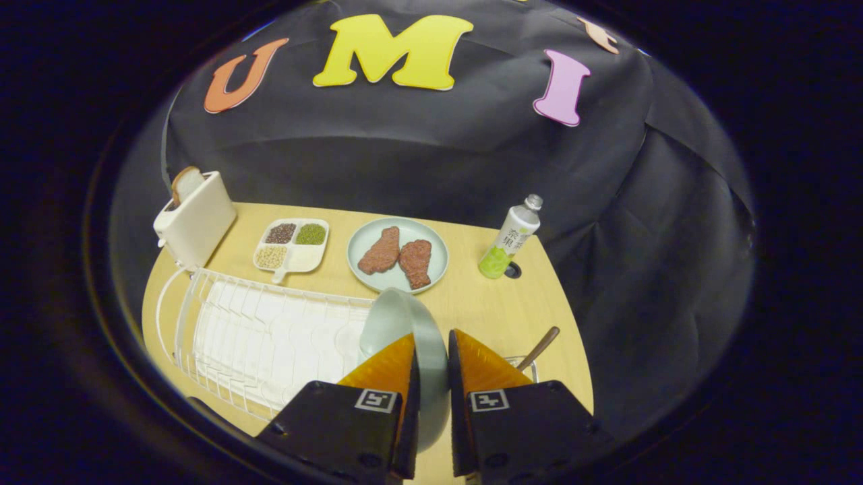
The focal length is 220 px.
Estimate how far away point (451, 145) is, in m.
0.51
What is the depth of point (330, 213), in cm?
51.8
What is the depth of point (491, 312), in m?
0.40
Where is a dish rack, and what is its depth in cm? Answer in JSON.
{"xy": [286, 352], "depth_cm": 23.7}
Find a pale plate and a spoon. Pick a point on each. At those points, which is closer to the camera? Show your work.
Pale plate: pixel (414, 231), depth ≈ 51.1 cm
Spoon: pixel (553, 332), depth ≈ 21.9 cm
Depths: 21.9 < 51.1
Closer: spoon
